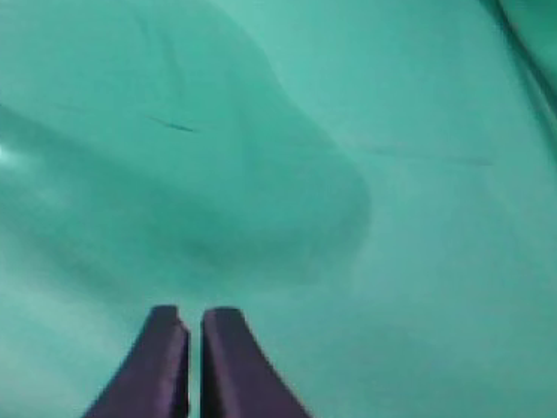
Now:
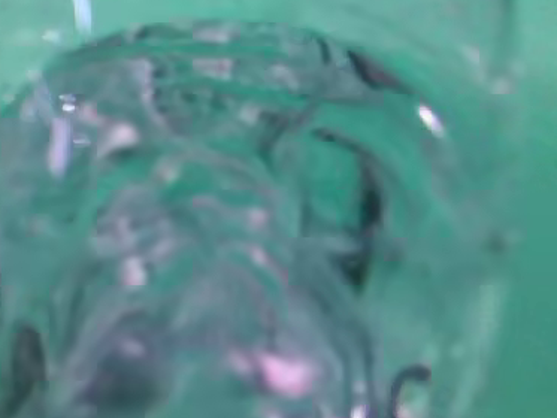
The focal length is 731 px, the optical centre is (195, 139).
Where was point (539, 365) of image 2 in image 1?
[76, 42]
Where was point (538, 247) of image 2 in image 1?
[87, 10]
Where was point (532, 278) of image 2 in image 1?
[81, 19]
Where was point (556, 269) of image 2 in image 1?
[92, 16]
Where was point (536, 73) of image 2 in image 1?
out of view
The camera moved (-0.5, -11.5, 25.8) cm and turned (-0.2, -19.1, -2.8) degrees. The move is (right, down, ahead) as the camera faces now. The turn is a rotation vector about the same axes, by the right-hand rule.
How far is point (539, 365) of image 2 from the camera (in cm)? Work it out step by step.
Same point in image 1: (76, 42)
Lens distortion: small
With the camera's turn undone = (76, 42) rotated by (0.2, 19.1, 2.8) degrees = (327, 39)
Disparity in y = 39 − 365 = -326 px
Pixels from centre = 39 − 139 = -100 px
Depth = (focal length × move down − pixels from centre × move ahead) ÷ disparity = (731 × (-11.5) − (-100) × 25.8) ÷ (-326) = (-8406.5 − (-2580)) ÷ (-326) = -5826.5 ÷ (-326) = 17.9 cm
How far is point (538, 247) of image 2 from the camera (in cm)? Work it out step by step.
Same point in image 1: (87, 10)
Lens distortion: small
With the camera's turn undone = (87, 10) rotated by (0.2, 19.1, 2.8) degrees = (340, 7)
Disparity in y = 7 − 247 = -240 px
Pixels from centre = 7 − 139 = -132 px
Depth = (focal length × move down − pixels from centre × move ahead) ÷ disparity = (731 × (-11.5) − (-132) × 25.8) ÷ (-240) = (-8406.5 − (-3405.6)) ÷ (-240) = -5000.9 ÷ (-240) = 20.8 cm
